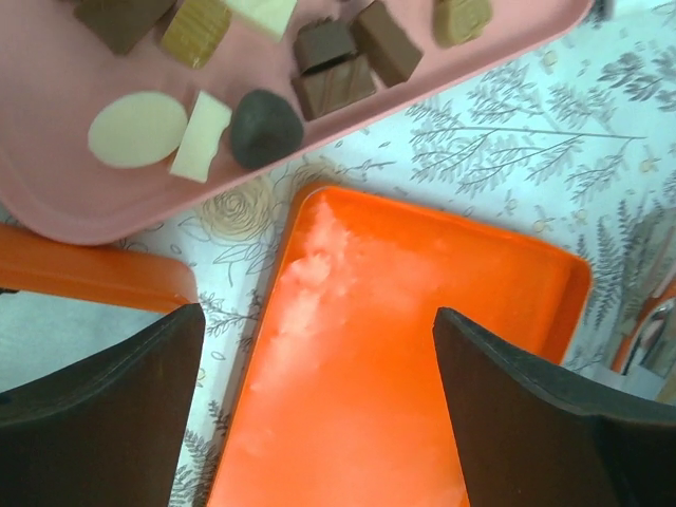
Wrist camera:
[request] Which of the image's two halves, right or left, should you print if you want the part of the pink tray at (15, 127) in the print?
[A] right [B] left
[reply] [B] left
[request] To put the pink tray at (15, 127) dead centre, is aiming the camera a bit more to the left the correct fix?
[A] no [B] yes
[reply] [B] yes
